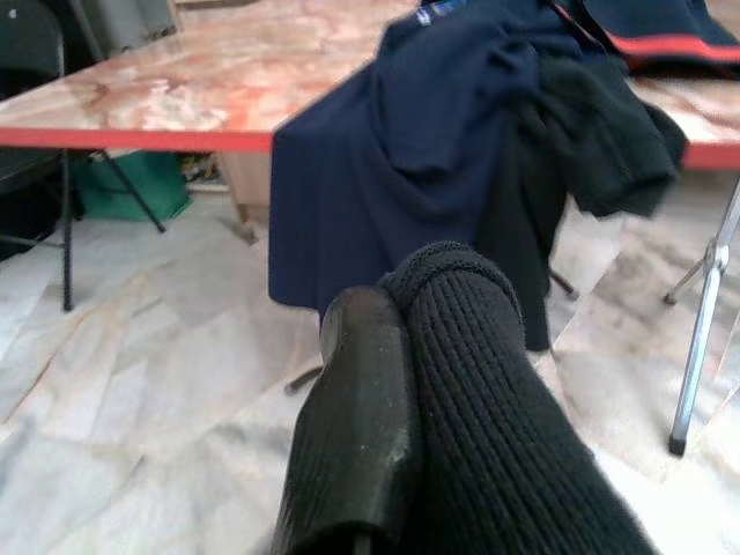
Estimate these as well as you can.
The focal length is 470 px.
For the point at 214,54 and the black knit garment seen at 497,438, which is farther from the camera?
My answer is the point at 214,54.
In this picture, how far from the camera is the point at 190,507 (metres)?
Depth: 0.864 metres.
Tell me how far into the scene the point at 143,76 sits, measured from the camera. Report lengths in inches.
Somewhere near 22.8 inches.
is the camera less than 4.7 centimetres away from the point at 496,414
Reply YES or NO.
NO.
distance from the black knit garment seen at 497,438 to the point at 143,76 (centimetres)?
Approximately 65.7 centimetres.
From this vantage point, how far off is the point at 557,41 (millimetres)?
Close to 341 millimetres.
